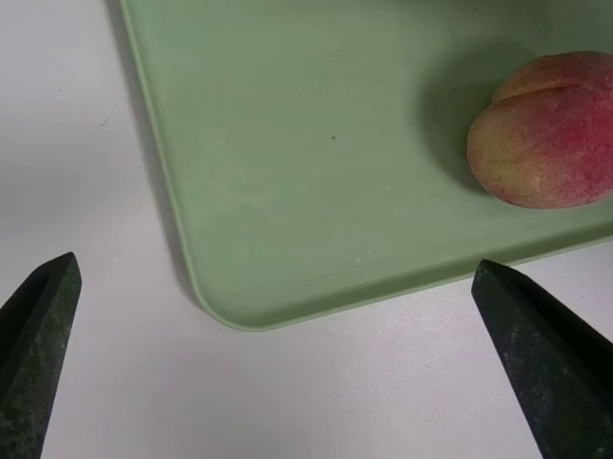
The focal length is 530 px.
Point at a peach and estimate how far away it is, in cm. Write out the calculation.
Pixel: (565, 131)
Edge pixels: (563, 54), (563, 206)
Apparent span = 206 - 54 = 152 px
Real span ≈ 6.6 cm
Distance from the camera = focal length * real span / apparent span = 530 * 6.6 / 152 = 23.0 cm
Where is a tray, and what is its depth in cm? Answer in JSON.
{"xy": [317, 92], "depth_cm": 26.6}
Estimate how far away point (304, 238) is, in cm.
27.9
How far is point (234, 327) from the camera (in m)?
0.275
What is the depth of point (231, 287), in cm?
27.9
